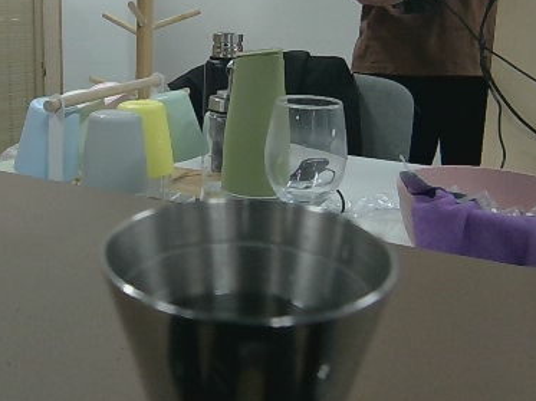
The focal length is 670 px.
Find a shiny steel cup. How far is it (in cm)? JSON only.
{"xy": [249, 298], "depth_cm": 23.2}
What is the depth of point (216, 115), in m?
0.806
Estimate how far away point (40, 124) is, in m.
0.738
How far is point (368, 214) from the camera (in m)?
0.865
